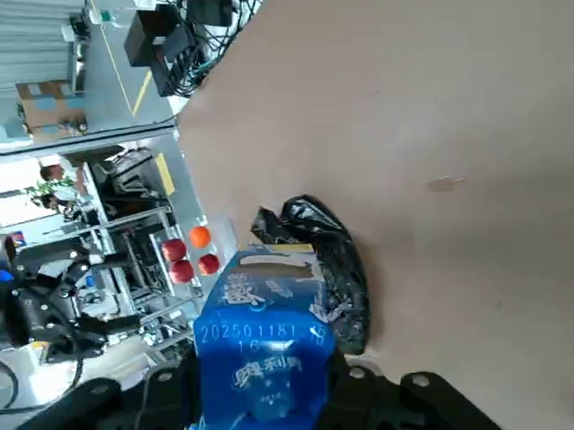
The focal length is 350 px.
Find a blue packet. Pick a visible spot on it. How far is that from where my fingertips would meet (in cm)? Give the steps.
Where the fingertips would meet: pixel (269, 338), depth ~ 15.6 cm
Blue packet: pixel (265, 340), depth ~ 12.3 cm
Ahead = object depth - fingertip depth = 12.3 - 15.6 = -3.3 cm
Right of the fingertips ~ 0.1 cm
Down from the fingertips ~ -1.0 cm
Distance = sqrt(ahead**2 + right**2 + down**2) = sqrt((-3.3)**2 + 0.1**2 + (-1.0)**2) = 3.4 cm
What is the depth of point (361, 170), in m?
0.67
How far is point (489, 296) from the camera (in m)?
0.55
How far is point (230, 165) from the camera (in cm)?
108.4
